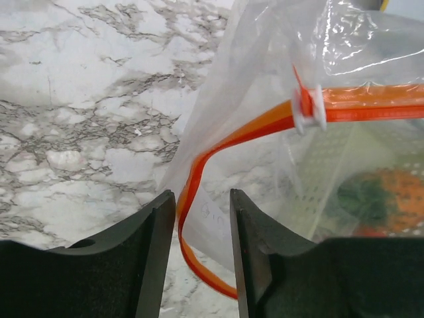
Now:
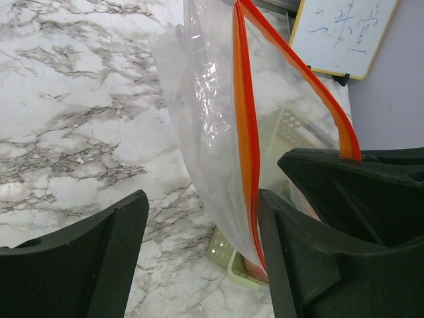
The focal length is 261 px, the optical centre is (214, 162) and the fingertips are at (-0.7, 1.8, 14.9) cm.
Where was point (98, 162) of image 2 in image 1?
[156, 135]
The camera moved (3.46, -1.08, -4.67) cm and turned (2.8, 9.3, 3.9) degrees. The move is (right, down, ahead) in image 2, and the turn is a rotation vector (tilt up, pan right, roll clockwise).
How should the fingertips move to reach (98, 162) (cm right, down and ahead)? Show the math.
Match in image 1: (156, 135)
Lens distortion: small, but the shift is too small to rely on once the turn is undone
Estimated depth ≈ 35.5 cm
Right of the camera = (x − centre x) × depth / focal length = (98 − 214) × 35.5 / 261 = -15.8 cm
Down from the camera = (y − centre y) × depth / focal length = (162 − 162) × 35.5 / 261 = 0.0 cm
Offset = (right, down, depth) − fingertips = (-15.8, 0.0, 35.5) − (-0.7, 1.8, 14.9) = (-15.1, -1.8, 20.6) cm
Between the fingers? no
